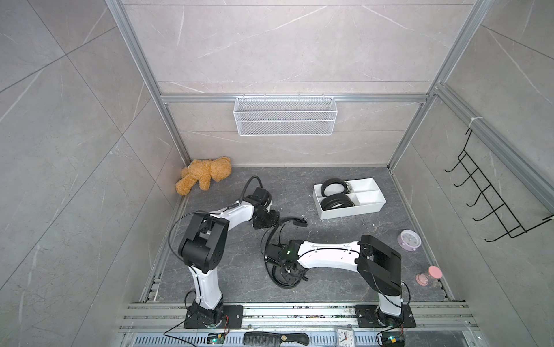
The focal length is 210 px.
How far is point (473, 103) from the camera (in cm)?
75.9
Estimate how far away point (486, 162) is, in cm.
70.6
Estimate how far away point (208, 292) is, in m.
0.590
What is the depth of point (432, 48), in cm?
80.3
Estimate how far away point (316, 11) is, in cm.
70.8
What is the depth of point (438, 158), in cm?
92.8
